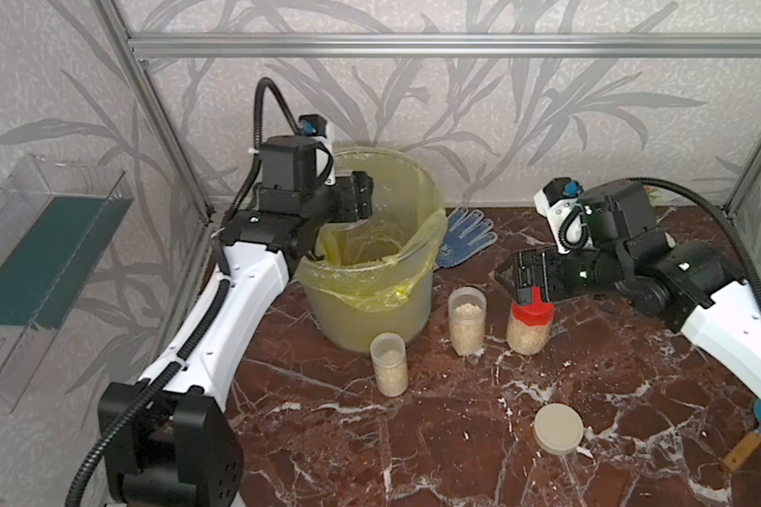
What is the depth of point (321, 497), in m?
0.846
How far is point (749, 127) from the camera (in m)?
1.122
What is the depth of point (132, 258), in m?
1.018
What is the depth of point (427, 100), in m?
1.072
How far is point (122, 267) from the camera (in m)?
0.984
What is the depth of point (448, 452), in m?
0.892
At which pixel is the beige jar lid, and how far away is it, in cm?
(558, 428), 89.6 cm
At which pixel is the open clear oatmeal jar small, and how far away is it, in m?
(390, 363), 0.874 m
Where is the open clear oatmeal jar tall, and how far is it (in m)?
(467, 304), 0.979 m
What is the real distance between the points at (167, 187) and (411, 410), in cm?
68.1
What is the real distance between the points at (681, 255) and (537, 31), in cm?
58.1
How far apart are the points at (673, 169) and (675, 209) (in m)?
0.091
